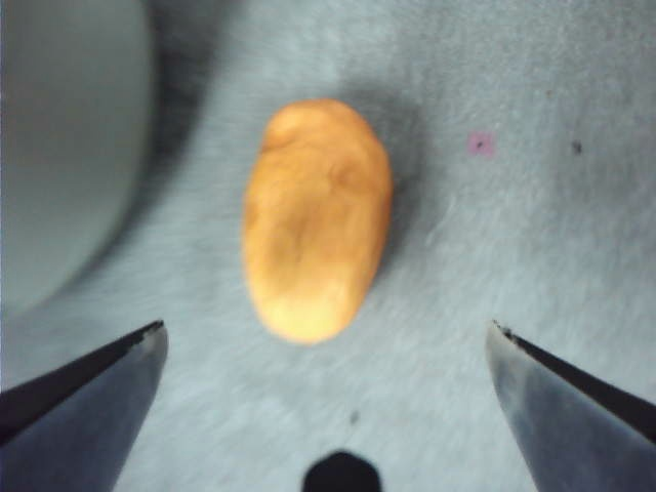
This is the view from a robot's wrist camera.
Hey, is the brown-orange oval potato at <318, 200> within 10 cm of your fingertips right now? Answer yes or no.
yes
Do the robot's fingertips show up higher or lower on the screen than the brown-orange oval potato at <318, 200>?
lower
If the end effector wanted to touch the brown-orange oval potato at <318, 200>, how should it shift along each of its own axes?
0.6 cm left, 2.8 cm up, 4.3 cm forward
